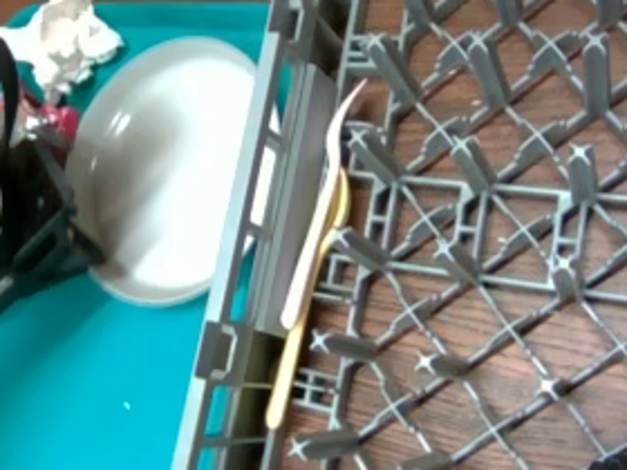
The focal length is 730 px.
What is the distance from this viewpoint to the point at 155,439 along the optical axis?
0.477 metres

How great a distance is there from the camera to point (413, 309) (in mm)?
418

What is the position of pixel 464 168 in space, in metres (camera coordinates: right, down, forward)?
(0.081, -0.036, 0.406)

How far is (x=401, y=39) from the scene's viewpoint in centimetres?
46.1

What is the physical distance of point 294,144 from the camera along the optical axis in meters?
0.423

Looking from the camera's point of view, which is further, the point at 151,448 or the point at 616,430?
the point at 151,448

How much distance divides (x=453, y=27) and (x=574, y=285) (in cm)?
17.6

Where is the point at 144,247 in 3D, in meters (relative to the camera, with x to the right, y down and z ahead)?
(-0.121, 0.009, 0.510)

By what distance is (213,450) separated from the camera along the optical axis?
386 millimetres

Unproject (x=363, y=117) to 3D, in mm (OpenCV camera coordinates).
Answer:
(30, -74, 461)

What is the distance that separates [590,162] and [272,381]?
0.684ft

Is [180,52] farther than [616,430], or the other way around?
[180,52]

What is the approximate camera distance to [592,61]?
37.9 cm

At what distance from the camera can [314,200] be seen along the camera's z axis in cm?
43.9

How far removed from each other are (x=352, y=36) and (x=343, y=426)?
23.8 cm

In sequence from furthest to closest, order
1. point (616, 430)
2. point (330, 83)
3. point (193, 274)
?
point (193, 274) → point (330, 83) → point (616, 430)

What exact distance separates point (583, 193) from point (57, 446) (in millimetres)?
381

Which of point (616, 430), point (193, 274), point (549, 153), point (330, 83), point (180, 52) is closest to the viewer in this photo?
point (616, 430)

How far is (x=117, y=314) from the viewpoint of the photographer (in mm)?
509

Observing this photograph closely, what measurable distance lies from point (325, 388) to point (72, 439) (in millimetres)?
199

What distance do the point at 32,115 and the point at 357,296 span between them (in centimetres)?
29.0

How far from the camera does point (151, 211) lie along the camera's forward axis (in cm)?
51.5

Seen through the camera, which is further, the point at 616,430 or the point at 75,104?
the point at 75,104
